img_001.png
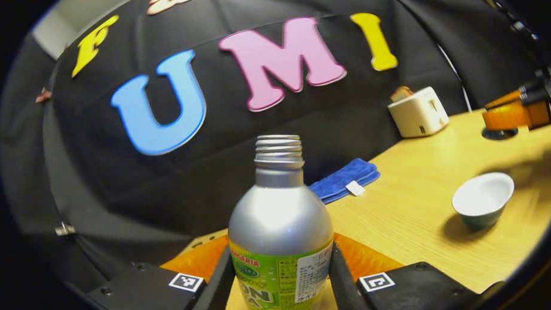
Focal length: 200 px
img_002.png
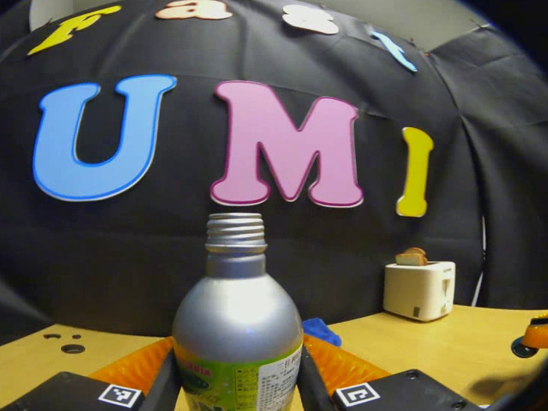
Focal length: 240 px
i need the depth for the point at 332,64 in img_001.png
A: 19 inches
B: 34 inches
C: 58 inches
A
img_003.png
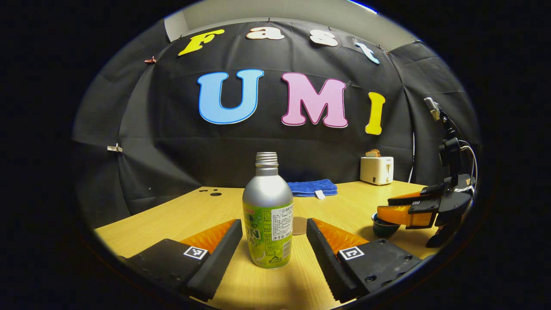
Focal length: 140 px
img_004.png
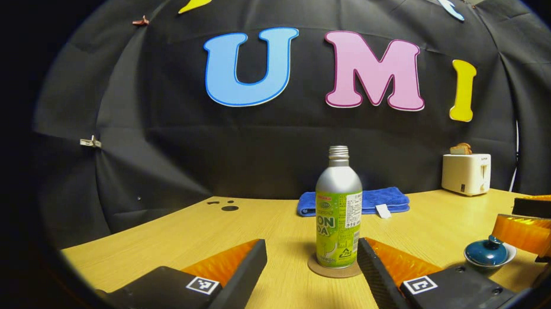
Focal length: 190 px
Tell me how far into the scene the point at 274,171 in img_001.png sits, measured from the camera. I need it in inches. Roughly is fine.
4 inches
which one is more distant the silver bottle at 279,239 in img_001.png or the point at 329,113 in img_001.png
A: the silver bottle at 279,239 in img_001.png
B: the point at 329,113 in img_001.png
B
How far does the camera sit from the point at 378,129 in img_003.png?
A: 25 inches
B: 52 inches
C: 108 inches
A
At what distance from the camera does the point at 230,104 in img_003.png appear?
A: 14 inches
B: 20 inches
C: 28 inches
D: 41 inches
B
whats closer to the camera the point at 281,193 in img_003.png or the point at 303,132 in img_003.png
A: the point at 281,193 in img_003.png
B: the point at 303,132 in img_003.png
A
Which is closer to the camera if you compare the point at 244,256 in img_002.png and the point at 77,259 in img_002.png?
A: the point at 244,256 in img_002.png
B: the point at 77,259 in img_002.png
A
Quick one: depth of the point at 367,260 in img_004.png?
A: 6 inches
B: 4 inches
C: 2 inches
B
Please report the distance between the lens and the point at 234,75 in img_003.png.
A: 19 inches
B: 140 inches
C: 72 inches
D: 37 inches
A
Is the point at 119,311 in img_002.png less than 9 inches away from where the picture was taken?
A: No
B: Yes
A
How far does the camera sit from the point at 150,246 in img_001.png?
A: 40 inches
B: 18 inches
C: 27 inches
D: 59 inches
B
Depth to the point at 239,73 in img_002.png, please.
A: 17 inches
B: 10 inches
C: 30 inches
A
